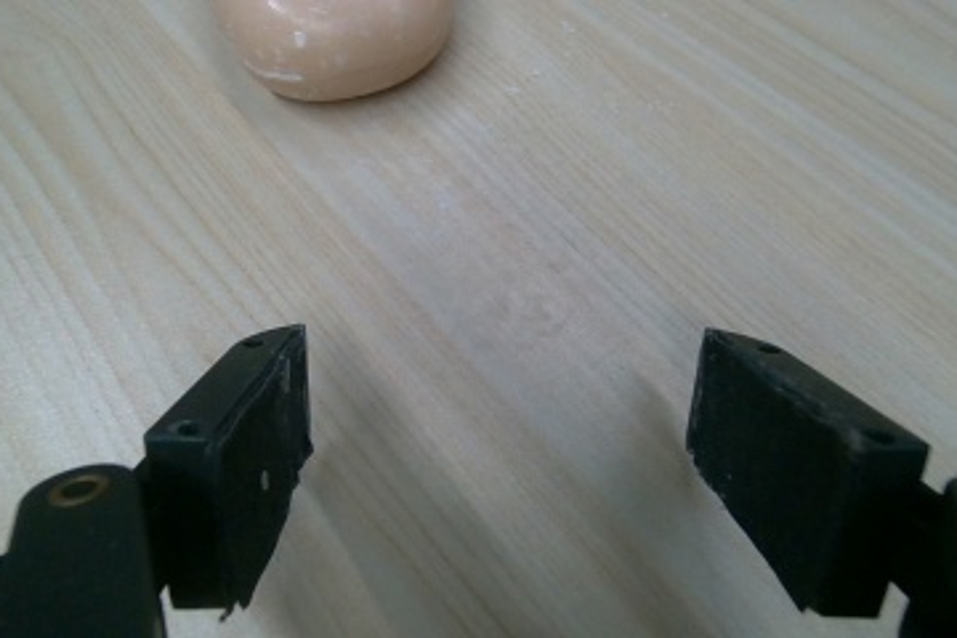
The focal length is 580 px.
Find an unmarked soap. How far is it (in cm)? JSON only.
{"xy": [328, 49], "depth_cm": 11.9}
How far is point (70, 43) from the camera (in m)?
0.15
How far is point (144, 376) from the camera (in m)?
0.12
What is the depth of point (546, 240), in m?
0.12
